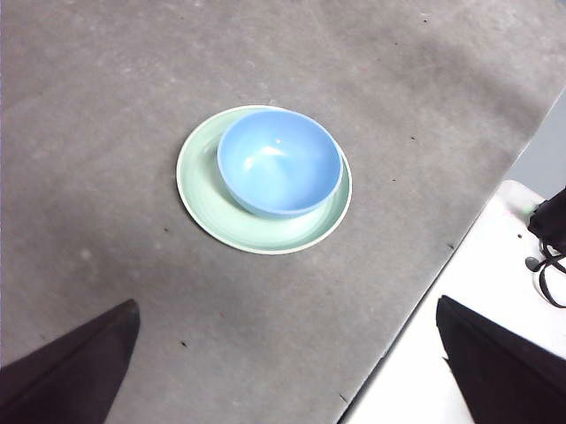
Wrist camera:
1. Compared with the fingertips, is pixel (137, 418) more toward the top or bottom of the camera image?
bottom
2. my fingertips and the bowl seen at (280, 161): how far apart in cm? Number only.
37.2
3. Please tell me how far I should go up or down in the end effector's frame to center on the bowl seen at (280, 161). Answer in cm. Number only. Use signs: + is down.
4.0
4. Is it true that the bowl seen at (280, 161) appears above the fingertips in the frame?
yes
